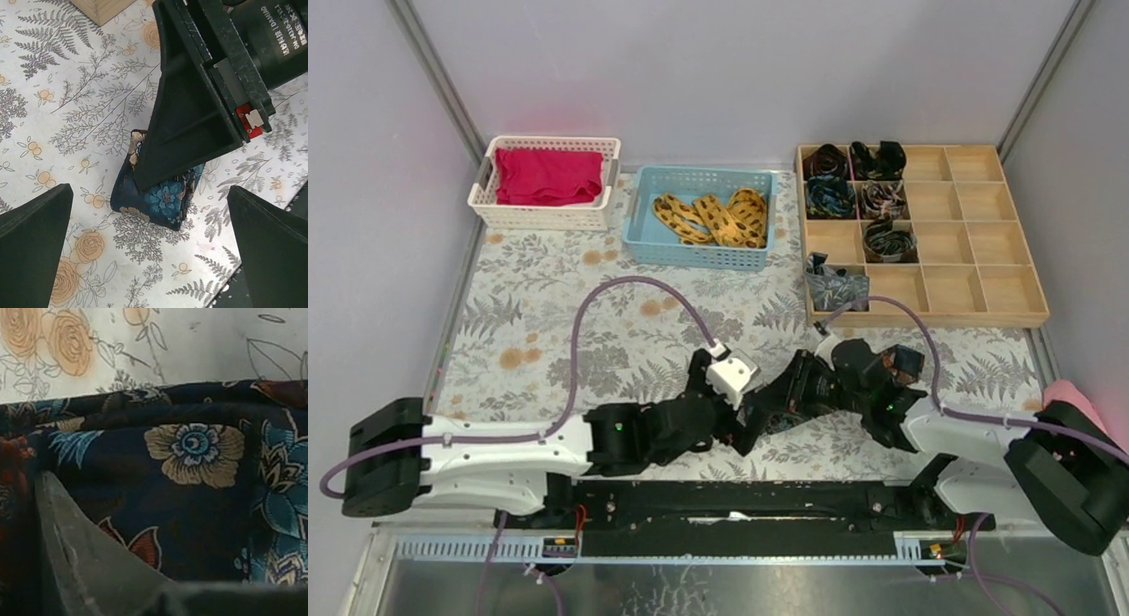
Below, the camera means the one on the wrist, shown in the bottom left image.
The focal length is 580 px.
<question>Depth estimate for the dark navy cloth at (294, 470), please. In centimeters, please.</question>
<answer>Estimated at 14.5 centimeters.</answer>
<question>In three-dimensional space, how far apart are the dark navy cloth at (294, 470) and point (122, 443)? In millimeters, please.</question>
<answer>It comes to 39 millimeters.</answer>
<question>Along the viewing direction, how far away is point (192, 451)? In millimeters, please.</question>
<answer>145 millimeters from the camera.</answer>
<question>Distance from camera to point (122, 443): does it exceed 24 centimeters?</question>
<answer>no</answer>
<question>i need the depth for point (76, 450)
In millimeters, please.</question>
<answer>Roughly 135 millimeters from the viewpoint.</answer>
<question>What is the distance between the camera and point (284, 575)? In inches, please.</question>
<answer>5.9 inches.</answer>
